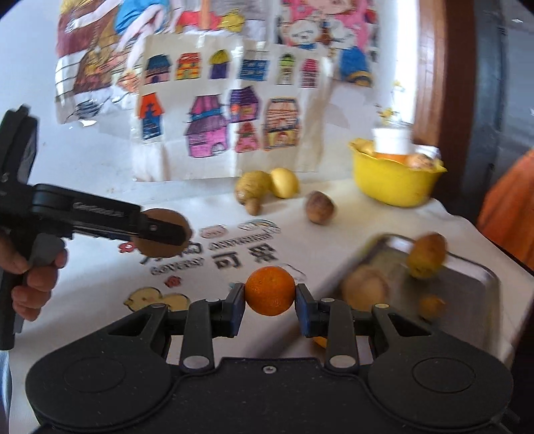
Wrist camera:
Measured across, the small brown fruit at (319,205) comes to 0.045 m.
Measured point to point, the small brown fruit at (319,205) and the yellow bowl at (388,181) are 0.157 m apart.
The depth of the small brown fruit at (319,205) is 0.360 m.
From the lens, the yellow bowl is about 0.408 m away.
